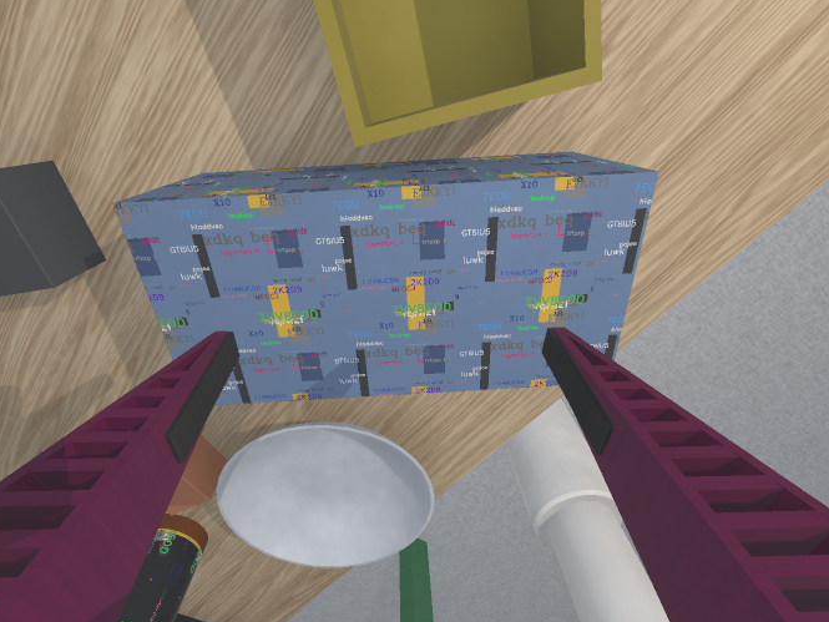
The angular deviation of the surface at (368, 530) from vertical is 49 degrees.
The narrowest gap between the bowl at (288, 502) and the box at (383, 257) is 6.7 cm.
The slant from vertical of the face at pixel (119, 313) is 90 degrees.
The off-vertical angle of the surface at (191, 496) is 89 degrees.
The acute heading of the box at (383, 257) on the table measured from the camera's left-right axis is 2 degrees.
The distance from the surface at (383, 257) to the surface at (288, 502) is 31.0 cm.
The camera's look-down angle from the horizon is 61 degrees.
